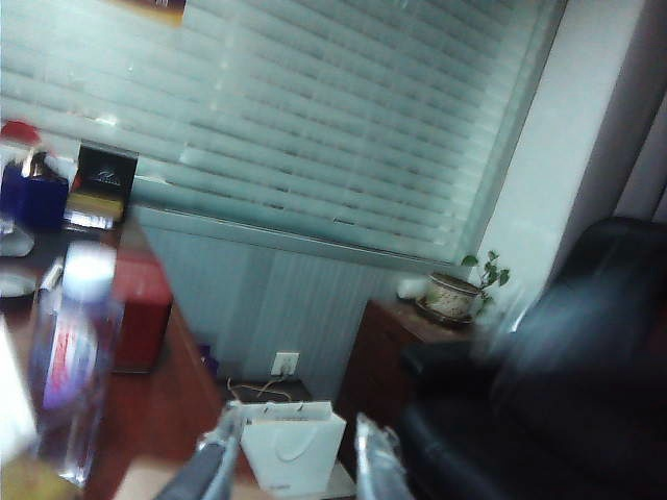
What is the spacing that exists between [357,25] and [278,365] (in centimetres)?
110.1

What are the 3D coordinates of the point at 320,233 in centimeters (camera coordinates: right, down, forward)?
(-7.3, -5.9, 158.1)

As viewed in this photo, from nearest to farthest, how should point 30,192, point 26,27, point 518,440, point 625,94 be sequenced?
point 30,192 < point 26,27 < point 518,440 < point 625,94

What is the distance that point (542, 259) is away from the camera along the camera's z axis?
1.600 metres

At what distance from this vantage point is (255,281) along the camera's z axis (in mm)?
1464

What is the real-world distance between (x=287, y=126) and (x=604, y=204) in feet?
3.543

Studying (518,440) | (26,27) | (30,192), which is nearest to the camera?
(30,192)

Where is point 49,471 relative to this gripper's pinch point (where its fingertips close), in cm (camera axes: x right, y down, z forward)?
(-15.9, 8.9, 17.7)

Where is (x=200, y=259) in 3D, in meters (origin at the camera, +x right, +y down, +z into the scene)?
(-0.407, 0.025, 1.360)

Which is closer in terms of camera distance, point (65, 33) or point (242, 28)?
point (65, 33)

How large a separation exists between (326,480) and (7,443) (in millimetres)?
1444

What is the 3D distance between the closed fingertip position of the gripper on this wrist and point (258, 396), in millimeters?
1492

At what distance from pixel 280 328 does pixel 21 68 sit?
977mm

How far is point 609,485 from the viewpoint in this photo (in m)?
1.162

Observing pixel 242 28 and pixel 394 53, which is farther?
pixel 394 53

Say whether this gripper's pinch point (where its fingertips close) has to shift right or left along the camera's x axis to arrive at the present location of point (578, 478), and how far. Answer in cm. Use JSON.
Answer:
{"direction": "right", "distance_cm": 57.5}

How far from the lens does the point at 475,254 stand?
184.0 centimetres

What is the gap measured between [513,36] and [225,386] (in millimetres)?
1564

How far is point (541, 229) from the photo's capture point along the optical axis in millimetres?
1631

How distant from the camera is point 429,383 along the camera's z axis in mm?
1208

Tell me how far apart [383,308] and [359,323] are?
0.438 feet

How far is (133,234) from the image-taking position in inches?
43.41

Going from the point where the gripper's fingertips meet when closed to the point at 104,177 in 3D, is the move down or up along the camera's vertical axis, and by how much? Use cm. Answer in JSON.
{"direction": "up", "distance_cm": 21.0}

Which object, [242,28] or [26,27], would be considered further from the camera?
[242,28]

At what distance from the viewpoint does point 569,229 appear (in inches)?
61.86

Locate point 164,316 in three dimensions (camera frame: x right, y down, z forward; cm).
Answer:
(-20.6, 7.5, 54.7)

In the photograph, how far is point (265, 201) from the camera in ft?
4.769
